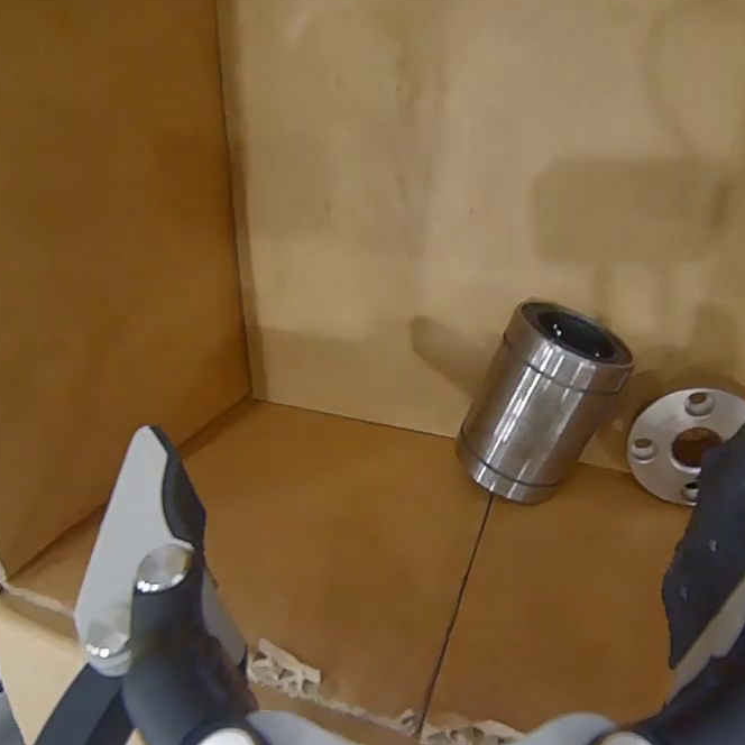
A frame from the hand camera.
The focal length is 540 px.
Query: I need the width of the shiny steel cylinder. A rough figure will do.
Result: 5 cm.
Query: distance from camera to the round steel flange? A rough figure will do.
Result: 23 cm.
